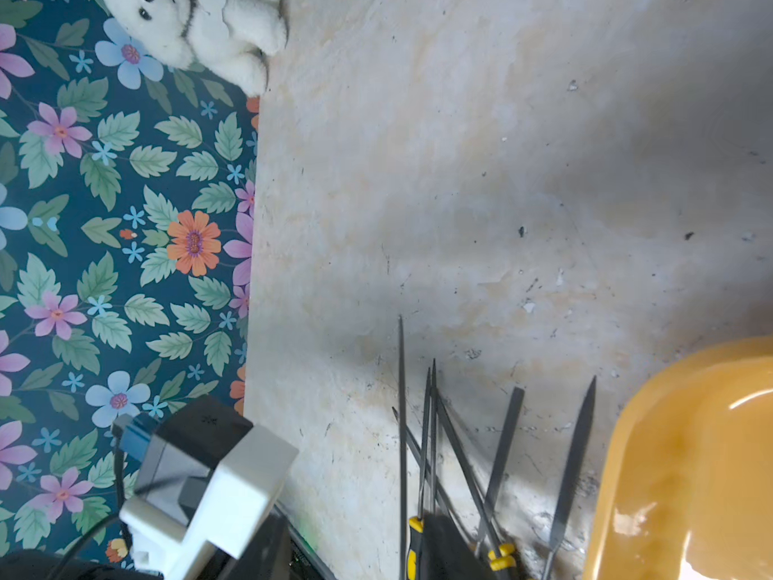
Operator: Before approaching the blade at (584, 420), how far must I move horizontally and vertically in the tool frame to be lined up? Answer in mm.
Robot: It's 135 mm right and 54 mm down in the gripper's frame.
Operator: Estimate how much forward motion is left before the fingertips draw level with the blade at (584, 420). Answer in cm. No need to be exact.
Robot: Still 11 cm.
